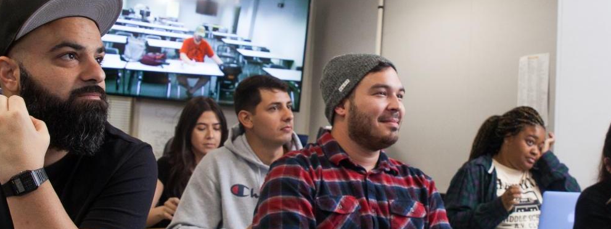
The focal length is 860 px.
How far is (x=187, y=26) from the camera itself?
22.7ft

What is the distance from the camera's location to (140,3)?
22.2 ft

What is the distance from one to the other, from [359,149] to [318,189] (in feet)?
0.57

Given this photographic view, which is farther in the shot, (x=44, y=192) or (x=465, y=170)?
(x=465, y=170)

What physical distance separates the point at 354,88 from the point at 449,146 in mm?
3696

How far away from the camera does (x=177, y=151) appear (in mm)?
4082

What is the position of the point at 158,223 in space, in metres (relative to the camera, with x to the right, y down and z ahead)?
(-0.61, 0.46, 3.64)

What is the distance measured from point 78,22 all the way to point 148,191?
328 mm

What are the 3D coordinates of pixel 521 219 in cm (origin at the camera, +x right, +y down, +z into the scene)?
(101, 49, 396)

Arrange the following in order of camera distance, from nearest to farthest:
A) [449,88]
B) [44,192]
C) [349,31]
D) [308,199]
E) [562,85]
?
[44,192]
[308,199]
[562,85]
[449,88]
[349,31]

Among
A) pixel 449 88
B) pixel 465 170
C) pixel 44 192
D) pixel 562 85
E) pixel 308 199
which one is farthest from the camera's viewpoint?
pixel 449 88

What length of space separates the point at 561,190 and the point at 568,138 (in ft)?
2.11

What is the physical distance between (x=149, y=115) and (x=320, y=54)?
161 centimetres

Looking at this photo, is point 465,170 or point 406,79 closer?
point 465,170

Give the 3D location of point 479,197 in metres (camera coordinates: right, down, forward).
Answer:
(0.81, 0.39, 3.96)

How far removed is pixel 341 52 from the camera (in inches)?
283

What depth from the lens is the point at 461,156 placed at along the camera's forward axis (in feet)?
19.1

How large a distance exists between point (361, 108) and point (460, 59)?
369 cm

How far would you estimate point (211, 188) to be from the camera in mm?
3024

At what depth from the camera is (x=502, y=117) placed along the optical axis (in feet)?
14.0

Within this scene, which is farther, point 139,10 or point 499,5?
point 139,10

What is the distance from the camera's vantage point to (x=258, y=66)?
7.19 metres

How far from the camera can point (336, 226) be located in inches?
85.9
